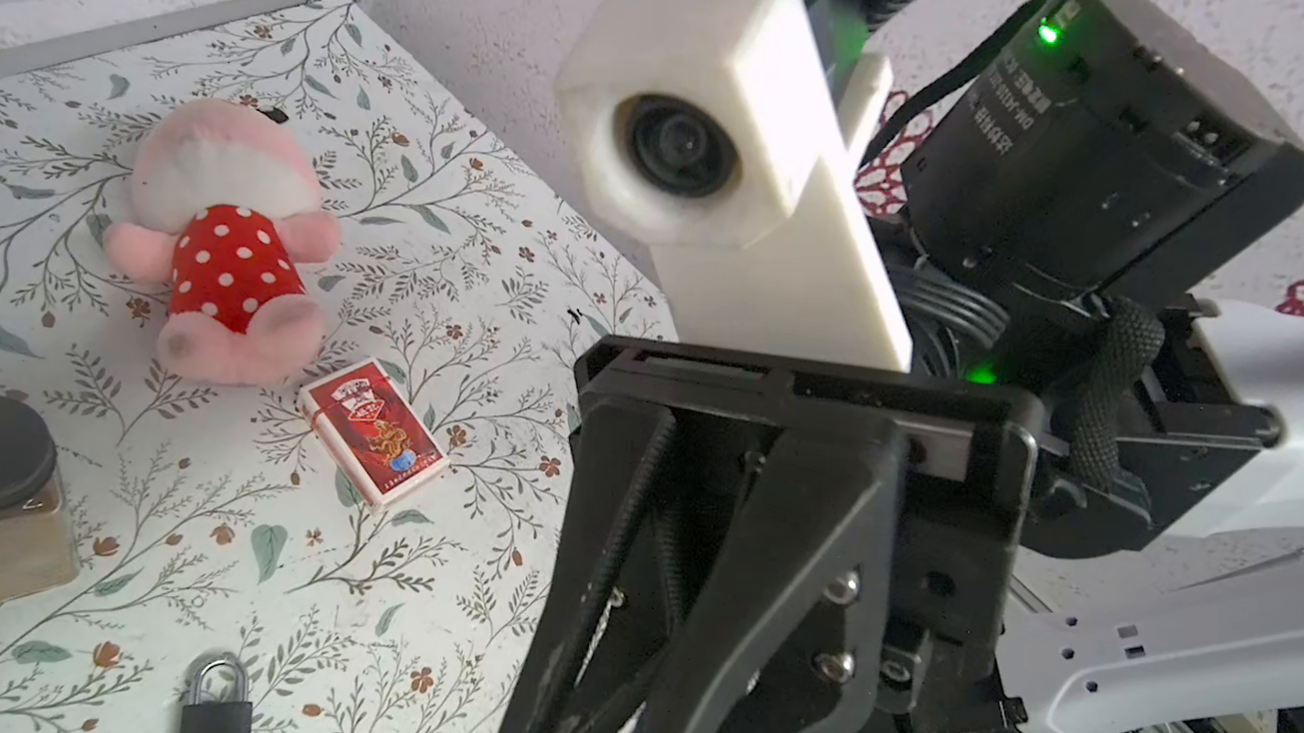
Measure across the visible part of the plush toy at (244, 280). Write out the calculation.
Physical size ~ 16.7 cm
Edges: (163, 120), (293, 376)
Apparent size = sqrt((293 - 163)**2 + (376 - 120)**2) = 287 px
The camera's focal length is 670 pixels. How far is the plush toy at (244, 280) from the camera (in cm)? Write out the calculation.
Distance from the camera = focal length * physical size / apparent size = 670 * 16.7 / 287 = 39.0 cm
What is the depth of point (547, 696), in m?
0.12
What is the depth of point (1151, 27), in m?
0.15
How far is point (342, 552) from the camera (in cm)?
41.1
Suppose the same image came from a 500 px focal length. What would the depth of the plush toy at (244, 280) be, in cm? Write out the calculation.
Distance from the camera = focal length * physical size / apparent size = 500 * 16.7 / 287 = 29.1 cm
